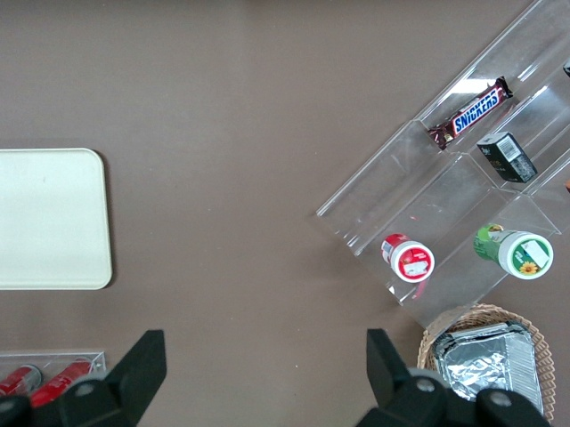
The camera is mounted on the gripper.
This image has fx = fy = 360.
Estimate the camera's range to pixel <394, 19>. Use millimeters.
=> about 571 millimeters
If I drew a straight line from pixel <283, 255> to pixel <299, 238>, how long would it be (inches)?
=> about 1.7 inches
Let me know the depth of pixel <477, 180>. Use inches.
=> about 23.6 inches
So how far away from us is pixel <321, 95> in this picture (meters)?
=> about 0.591 meters
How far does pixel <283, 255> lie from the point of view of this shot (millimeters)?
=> about 631 millimeters
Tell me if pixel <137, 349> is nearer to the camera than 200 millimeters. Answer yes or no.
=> yes
